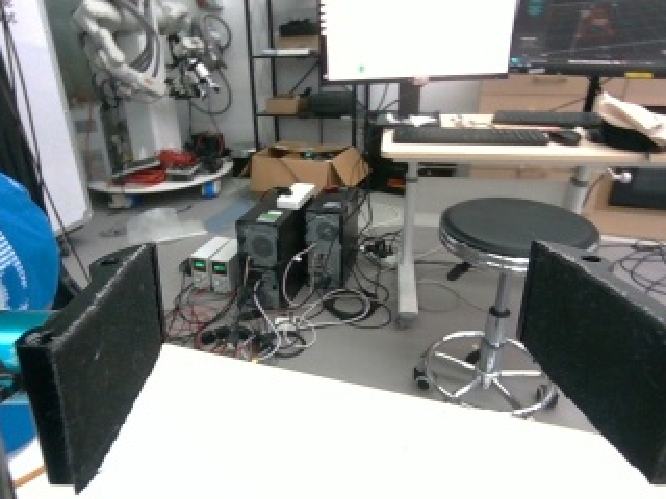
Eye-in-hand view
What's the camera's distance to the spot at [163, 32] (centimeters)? approximately 283.9cm
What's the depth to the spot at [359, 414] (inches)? approximately 16.4in
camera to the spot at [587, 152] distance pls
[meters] approximately 1.279m
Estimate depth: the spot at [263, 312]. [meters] approximately 1.674m
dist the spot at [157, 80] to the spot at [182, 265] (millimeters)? approximately 1295mm
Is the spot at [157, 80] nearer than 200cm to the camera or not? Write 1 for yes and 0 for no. 0
